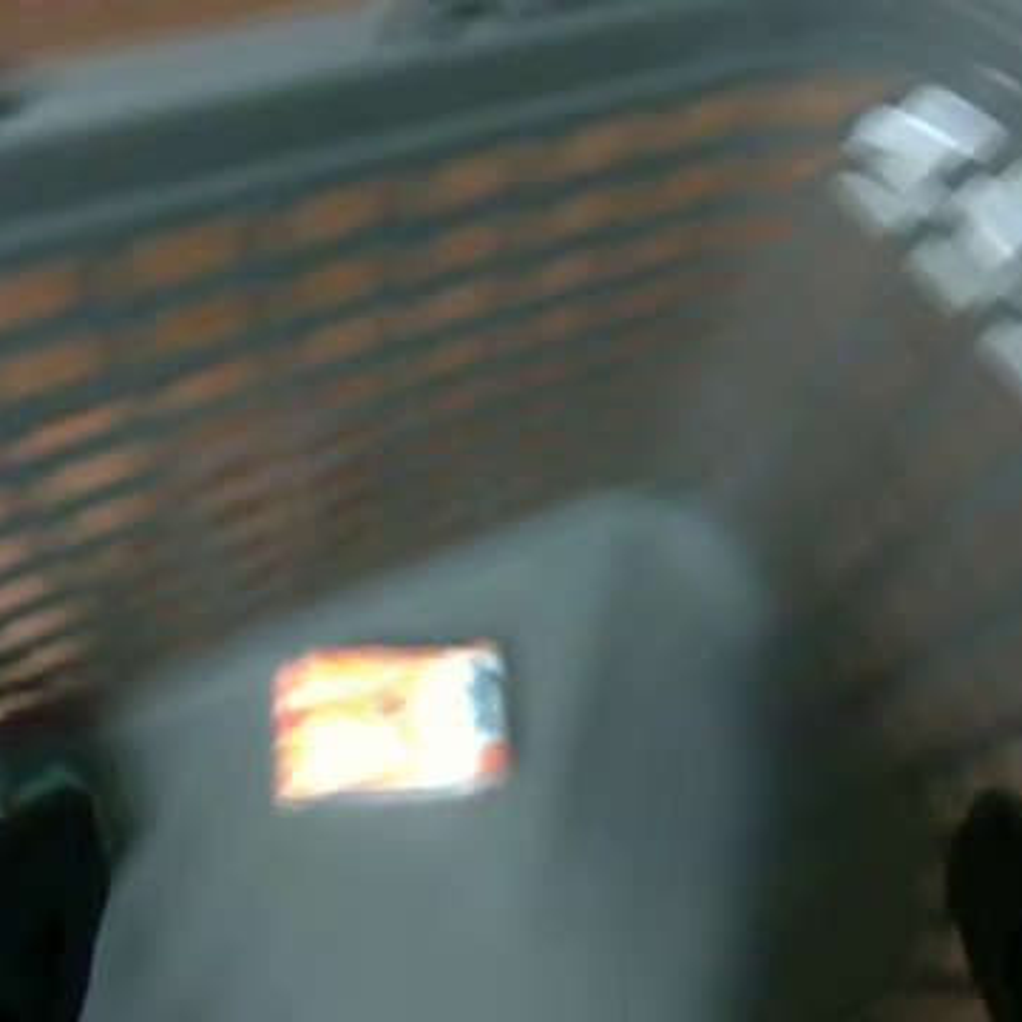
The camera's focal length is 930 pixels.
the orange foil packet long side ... 9.1 centimeters
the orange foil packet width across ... 5.4 centimeters
